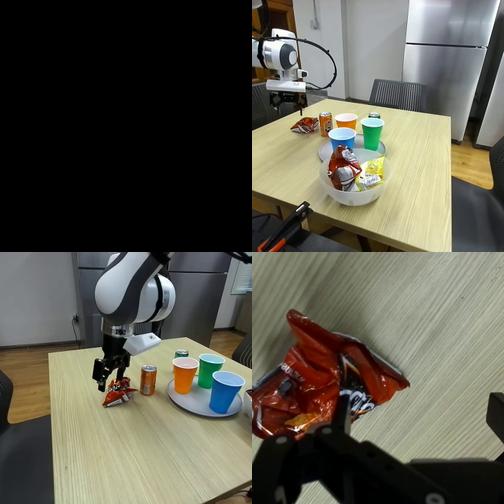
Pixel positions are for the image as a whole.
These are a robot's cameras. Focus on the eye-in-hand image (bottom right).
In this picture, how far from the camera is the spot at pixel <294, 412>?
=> about 183 millimetres
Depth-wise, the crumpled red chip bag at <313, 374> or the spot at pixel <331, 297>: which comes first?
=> the crumpled red chip bag at <313, 374>
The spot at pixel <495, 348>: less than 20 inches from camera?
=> yep
